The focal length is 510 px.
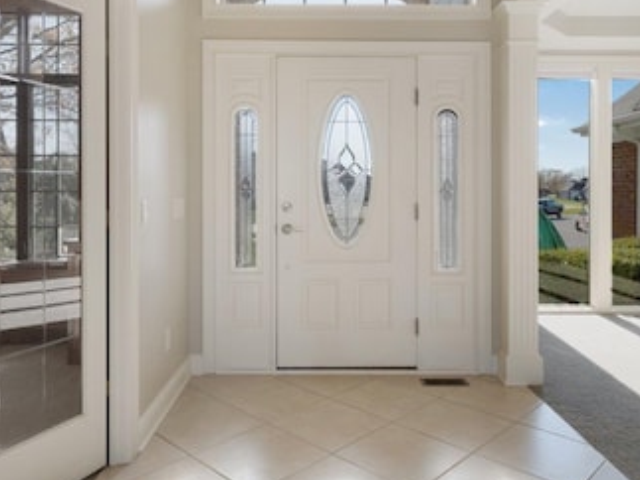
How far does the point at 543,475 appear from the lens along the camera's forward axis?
228cm

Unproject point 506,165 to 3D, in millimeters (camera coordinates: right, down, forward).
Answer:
(1184, -483, 3187)

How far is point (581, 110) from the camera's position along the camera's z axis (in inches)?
201

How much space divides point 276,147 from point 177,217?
0.79 m

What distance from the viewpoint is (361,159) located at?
3406 millimetres

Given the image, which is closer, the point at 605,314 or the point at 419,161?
the point at 419,161

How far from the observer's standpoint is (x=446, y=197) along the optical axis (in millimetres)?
3403

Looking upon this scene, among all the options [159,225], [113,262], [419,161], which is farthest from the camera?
[419,161]

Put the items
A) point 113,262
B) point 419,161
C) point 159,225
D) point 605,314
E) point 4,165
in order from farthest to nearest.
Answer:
point 605,314, point 419,161, point 159,225, point 113,262, point 4,165

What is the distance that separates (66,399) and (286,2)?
105 inches

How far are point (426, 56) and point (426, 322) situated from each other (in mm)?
1771

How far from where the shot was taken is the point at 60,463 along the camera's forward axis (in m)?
2.14

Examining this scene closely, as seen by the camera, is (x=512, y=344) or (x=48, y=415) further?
(x=512, y=344)

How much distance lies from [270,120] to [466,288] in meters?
1.72

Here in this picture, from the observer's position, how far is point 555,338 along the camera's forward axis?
14.1 feet

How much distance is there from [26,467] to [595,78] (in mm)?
5471

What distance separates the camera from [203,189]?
338cm

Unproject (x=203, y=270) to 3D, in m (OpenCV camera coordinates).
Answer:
(-0.77, 0.19, 3.42)

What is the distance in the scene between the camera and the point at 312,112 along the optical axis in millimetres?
3357

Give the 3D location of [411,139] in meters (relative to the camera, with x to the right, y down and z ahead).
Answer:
(0.61, -0.68, 3.36)

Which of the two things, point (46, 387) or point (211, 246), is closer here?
point (46, 387)

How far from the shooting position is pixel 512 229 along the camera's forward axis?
3191 mm

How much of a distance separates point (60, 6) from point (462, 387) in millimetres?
2942
